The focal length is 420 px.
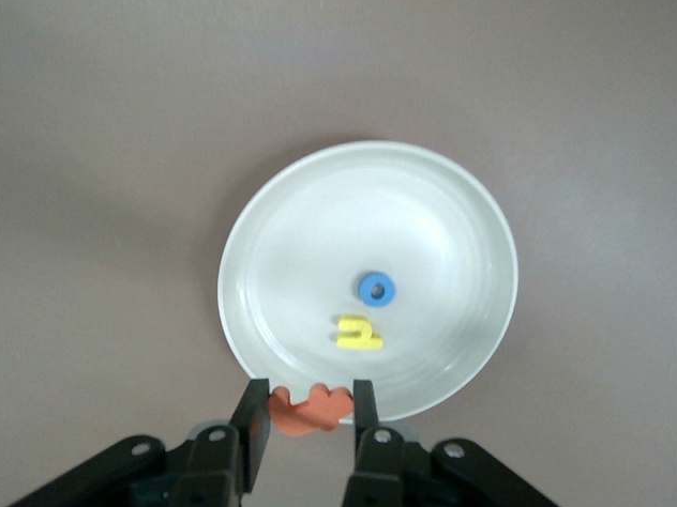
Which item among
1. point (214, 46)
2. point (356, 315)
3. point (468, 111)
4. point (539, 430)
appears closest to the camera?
point (214, 46)

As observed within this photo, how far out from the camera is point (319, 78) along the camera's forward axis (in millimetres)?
256

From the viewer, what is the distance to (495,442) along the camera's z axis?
348 mm

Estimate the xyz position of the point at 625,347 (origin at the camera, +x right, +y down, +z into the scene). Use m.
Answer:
(0.232, 0.076, 0.331)

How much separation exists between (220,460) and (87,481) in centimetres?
3.0

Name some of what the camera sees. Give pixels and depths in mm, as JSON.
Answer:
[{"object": "beige plate", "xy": [444, 209], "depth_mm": 275}]

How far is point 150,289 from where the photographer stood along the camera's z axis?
0.940 ft

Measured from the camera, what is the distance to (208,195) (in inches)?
10.68

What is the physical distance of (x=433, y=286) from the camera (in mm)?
295

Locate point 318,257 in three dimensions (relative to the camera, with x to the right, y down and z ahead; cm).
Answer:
(-1.3, 0.3, 28.2)

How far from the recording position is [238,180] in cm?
27.0

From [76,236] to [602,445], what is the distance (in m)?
0.450

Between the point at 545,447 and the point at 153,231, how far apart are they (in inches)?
14.23

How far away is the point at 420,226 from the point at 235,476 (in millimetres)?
211

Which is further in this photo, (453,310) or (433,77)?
(453,310)

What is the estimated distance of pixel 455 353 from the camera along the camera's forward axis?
0.994 feet

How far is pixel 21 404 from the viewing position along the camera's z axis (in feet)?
0.997
